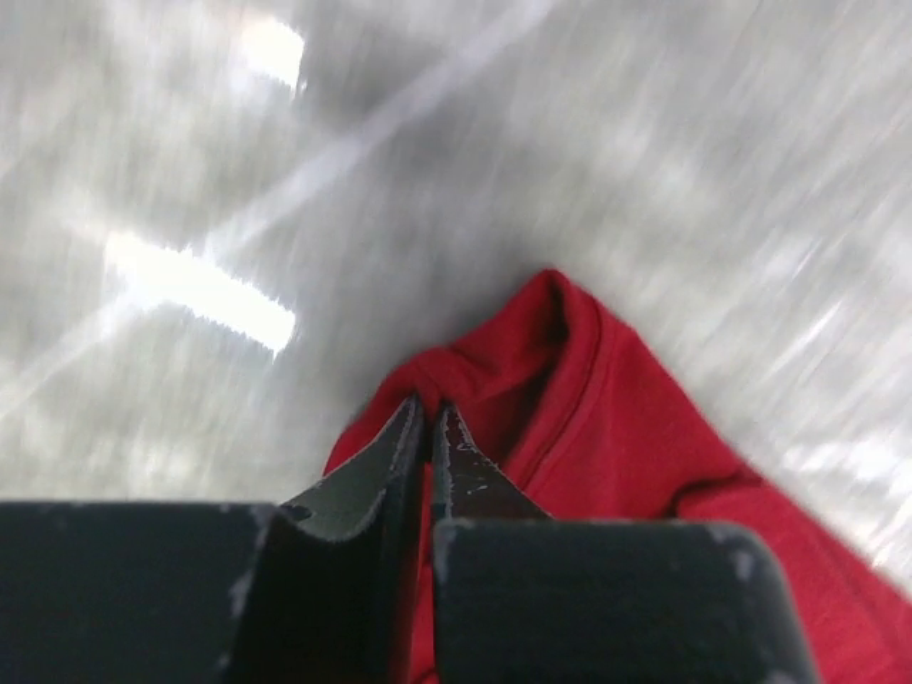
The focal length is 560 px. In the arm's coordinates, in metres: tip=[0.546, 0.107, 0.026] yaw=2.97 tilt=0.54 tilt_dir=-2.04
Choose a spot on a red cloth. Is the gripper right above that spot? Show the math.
Red cloth: at (562, 395)
Spot straight below the gripper: (428, 399)
Error right in the image ≈ 0.035 m
Error up in the image ≈ 0.002 m
Image right, in the arm's axes = (cos(yaw), sin(yaw)) = (cos(2.97), sin(2.97)) = (-0.985, 0.171)
Image up, in the arm's axes = (-sin(yaw), cos(yaw)) = (-0.171, -0.985)
Move = error right × image right + error up × image up = 0.035 × (-0.985, 0.171) + 0.002 × (-0.171, -0.985) = (-0.035, 0.004) m
Goal = tip + move = (0.546, 0.107) + (-0.035, 0.004) = (0.511, 0.111) m
Length of the move = √((-0.035)² + 0.004²) = 0.035 m
Lined up (within 0.02 m)? 0.035 ≥ 0.02, so no
